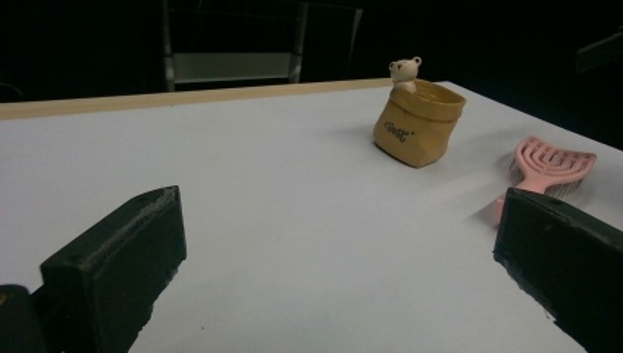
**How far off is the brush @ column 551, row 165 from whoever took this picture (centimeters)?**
35 cm

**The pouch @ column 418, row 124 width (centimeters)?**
8 cm

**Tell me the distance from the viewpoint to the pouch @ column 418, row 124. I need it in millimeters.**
331 mm

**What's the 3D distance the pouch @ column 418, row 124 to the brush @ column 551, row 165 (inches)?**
6 in

